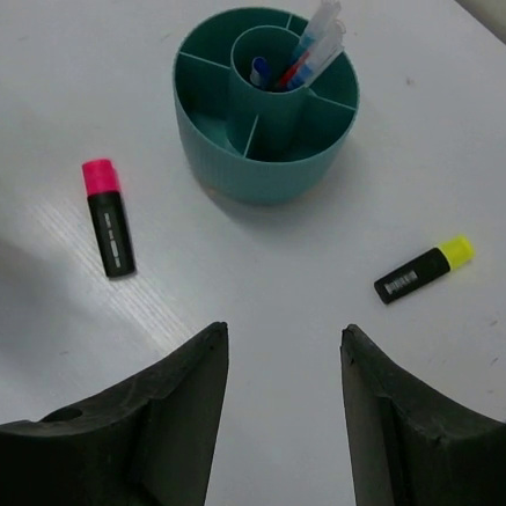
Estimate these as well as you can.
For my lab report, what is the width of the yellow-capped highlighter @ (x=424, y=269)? 27 mm
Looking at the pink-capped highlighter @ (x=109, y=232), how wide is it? 28 mm
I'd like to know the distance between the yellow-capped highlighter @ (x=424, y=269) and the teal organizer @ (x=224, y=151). 213 mm
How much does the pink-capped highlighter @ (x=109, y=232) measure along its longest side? 107 mm
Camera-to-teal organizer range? 334 mm
